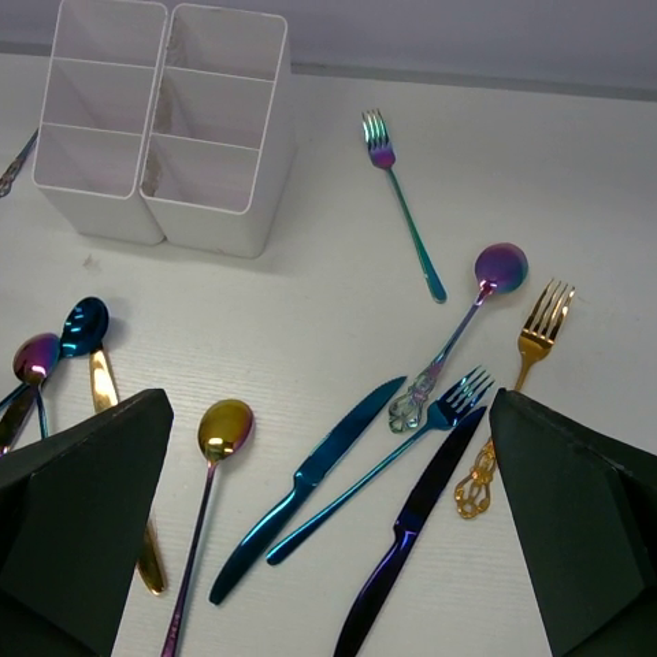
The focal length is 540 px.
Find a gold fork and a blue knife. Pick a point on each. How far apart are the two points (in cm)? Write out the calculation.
Gold fork: at (537, 341), depth ≈ 43.8 cm
Blue knife: at (351, 427), depth ≈ 41.8 cm
Gap in the image plane ≈ 16.6 cm
Depth gap = 43.8 − 41.8 = 2.0 cm
Total distance = √(gap in the image plane² + depth gap²) = √(16.6² + 2.0²) = 16.7 cm
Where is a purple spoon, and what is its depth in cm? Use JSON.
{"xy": [500, 266], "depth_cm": 45.2}
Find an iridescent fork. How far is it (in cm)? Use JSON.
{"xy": [378, 143], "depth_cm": 52.6}
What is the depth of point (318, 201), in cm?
50.8
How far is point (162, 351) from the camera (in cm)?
45.1
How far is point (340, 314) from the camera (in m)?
0.459
